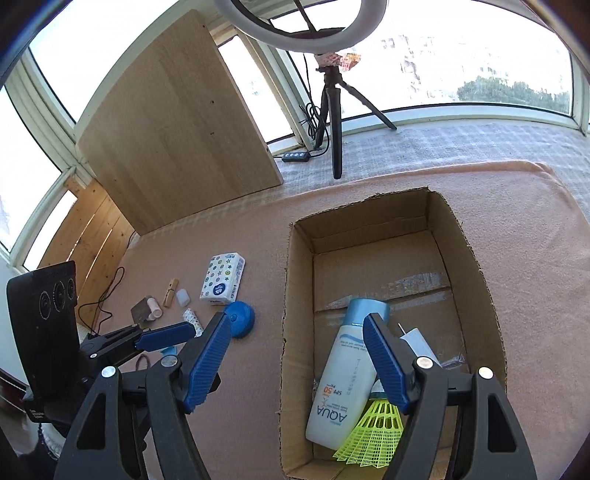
Of the blue round tape measure and the white sunscreen bottle, the camera is closer to the white sunscreen bottle.
Along its longest axis, the tissue pack measures 0.078m.
The camera is separated from the yellow shuttlecock by 0.124m.
The z-distance from the camera to the tissue pack is 0.308m.
